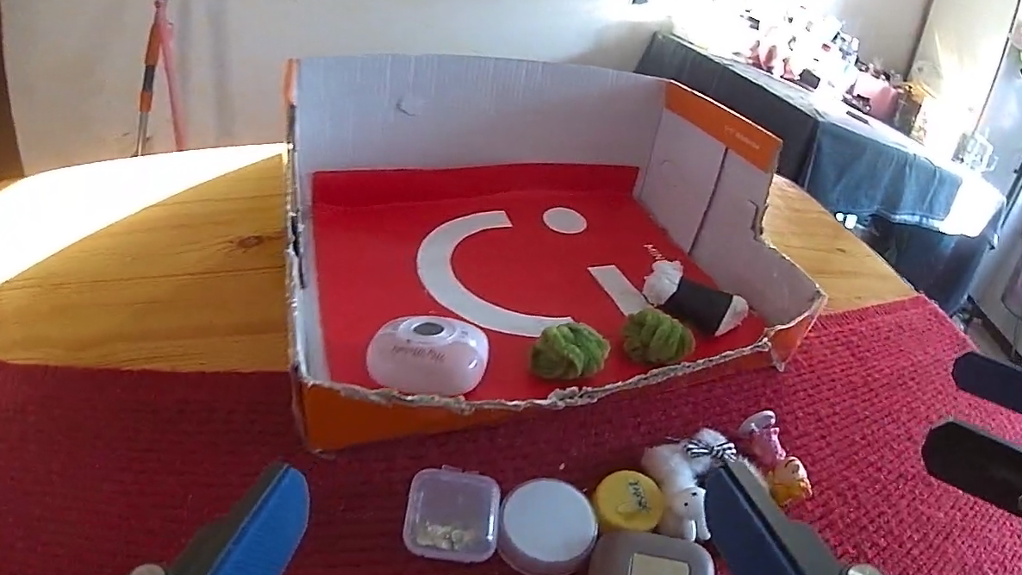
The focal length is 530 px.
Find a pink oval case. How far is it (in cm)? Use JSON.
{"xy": [426, 360], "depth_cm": 20.3}
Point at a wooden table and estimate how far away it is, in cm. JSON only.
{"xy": [116, 259], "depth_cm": 27.2}
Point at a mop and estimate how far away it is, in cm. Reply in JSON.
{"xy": [158, 26], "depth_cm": 79.0}
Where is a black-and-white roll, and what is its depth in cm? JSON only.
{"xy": [702, 304], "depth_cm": 27.5}
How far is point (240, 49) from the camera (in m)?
1.009
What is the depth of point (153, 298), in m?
0.252
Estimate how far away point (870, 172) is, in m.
0.900
